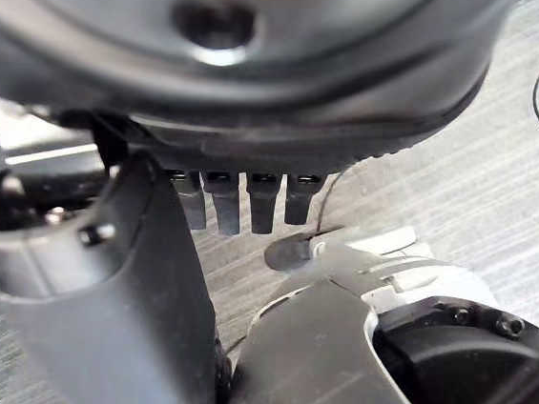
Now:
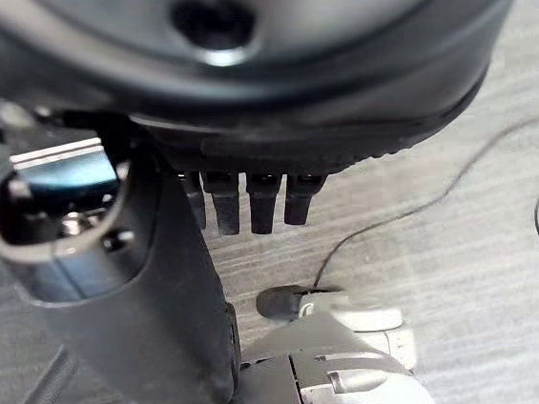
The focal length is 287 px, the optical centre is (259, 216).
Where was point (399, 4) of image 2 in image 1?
on the gripper
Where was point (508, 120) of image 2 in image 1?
hidden
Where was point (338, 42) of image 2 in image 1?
on the gripper
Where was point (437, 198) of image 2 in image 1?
hidden
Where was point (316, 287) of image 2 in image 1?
[319, 230]
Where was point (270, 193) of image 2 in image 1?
on the gripper
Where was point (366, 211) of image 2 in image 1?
hidden
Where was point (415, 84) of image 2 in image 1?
on the gripper
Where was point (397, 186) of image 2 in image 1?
hidden
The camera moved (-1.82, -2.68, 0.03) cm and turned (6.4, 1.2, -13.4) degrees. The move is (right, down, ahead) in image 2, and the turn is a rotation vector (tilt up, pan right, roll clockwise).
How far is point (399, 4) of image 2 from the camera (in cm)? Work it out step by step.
In image 1: it moves with the camera, so can't triangulate
Depth ~ 4.1 cm
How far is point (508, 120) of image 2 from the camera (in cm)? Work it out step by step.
In image 1: hidden, so can't triangulate
Depth ~ 58.5 cm
